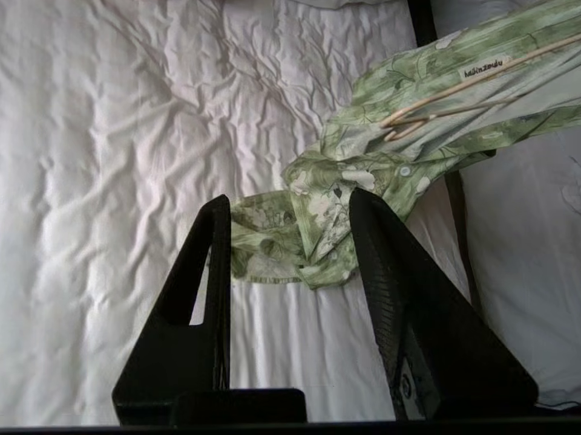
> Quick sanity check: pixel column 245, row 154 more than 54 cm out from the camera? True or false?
True
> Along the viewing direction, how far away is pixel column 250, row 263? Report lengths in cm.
Estimated at 62.9 cm.
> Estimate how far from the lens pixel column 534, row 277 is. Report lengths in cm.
Close to 128.8 cm.
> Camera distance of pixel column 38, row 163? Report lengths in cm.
About 51.5 cm from the camera.
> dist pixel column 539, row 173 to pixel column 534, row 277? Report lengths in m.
approx 0.341 m
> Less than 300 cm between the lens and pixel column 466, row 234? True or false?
True
